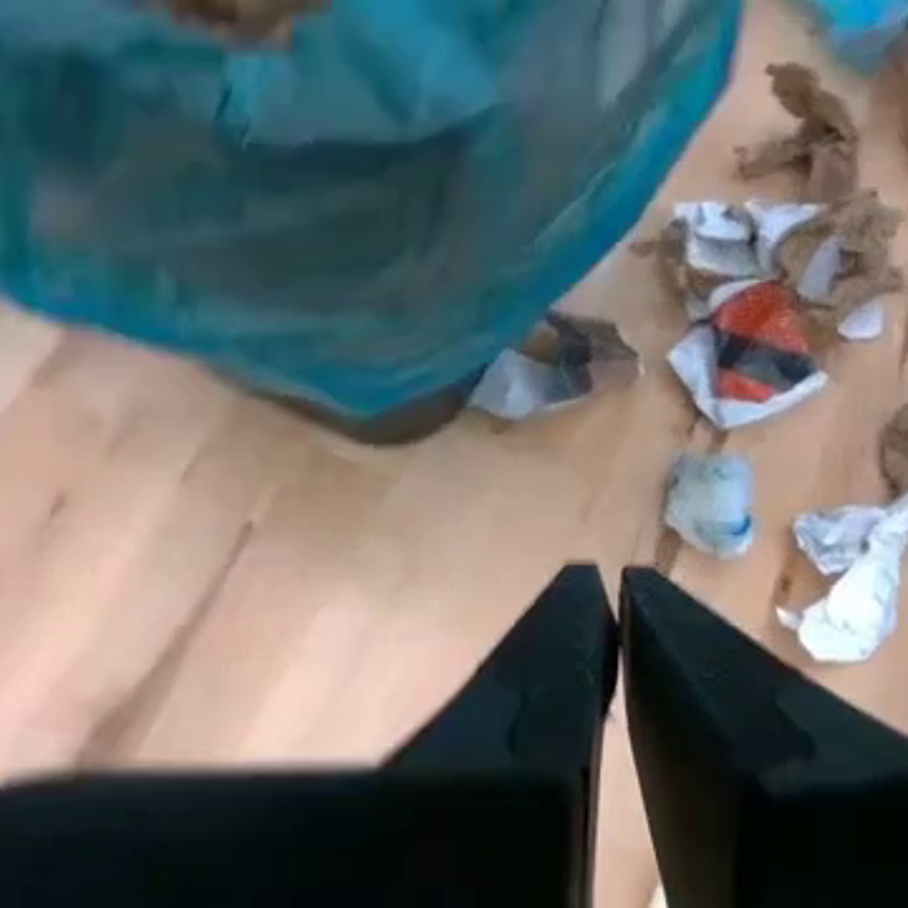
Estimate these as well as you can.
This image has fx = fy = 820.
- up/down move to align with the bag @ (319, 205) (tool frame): Up 0.05m.
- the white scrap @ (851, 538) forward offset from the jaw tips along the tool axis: 0.24m.
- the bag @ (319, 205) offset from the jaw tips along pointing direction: 0.08m.
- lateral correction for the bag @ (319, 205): Left.
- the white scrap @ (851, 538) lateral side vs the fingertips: Right.
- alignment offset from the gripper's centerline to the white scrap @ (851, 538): Right 0.13m / down 0.10m.
